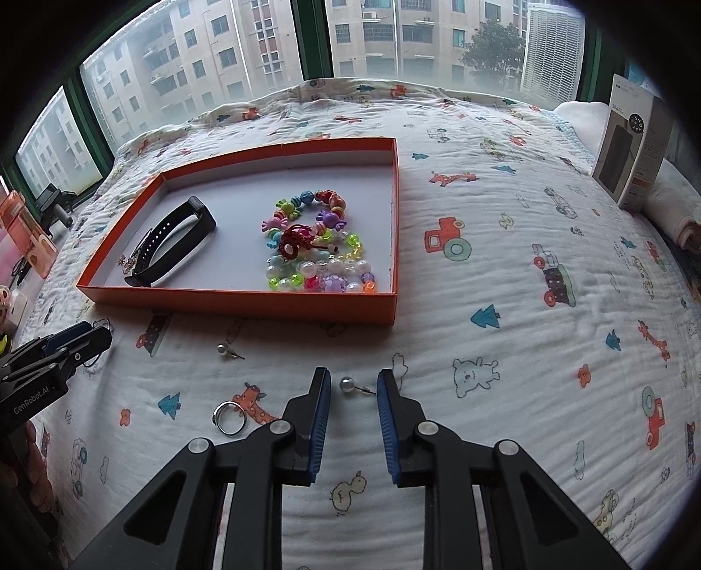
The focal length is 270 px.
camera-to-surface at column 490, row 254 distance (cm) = 17
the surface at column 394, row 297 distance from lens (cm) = 12
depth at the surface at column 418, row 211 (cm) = 20
